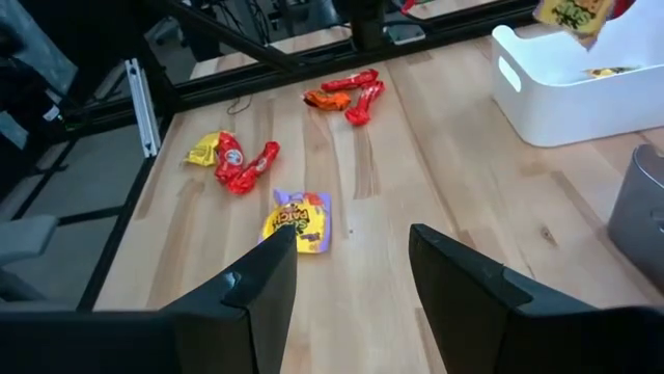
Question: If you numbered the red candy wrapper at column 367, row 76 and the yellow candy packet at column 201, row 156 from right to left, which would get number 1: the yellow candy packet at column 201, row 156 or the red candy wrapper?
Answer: the red candy wrapper

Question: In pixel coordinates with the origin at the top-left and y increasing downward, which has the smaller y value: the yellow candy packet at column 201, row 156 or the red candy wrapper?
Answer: the red candy wrapper

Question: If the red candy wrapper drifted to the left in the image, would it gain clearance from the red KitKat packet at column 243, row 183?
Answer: no

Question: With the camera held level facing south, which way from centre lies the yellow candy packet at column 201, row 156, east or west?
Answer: east

